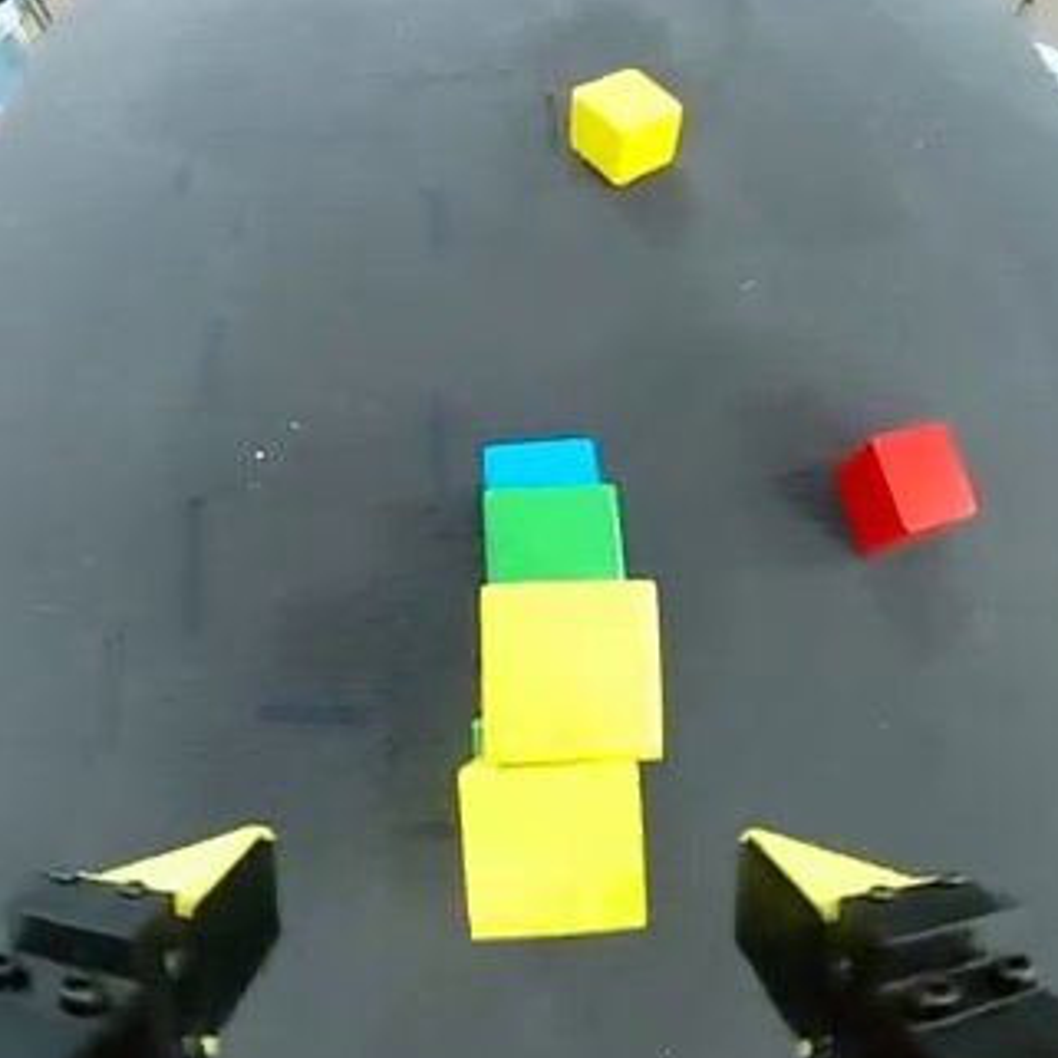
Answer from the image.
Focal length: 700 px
For which would a laser rangefinder at the camera measure a longer light flight time: the yellow cube located at <571, 650> or the red cube located at <908, 489>? Return JSON.
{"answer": "the red cube"}
A helper must lay a rope straight from the camera to one object. Which requires the longest rope, the yellow cube located at <571, 650> or the red cube located at <908, 489>? Return JSON.
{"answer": "the red cube"}
Camera's view: is rightward or leftward the way to push the yellow cube located at <571, 650> so it ends up touching the red cube located at <908, 489>? Return JSON.
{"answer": "rightward"}
Counting pixel columns from the left edge, does the green cube located at <548, 535> sit in a lower-numbered column than the red cube located at <908, 489>? Return JSON.
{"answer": "yes"}
After a quarter turn clockwise of the image, which of the yellow cube located at <571, 650> or the red cube located at <908, 489> lies closer to the right edge? Return JSON.
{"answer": "the red cube"}
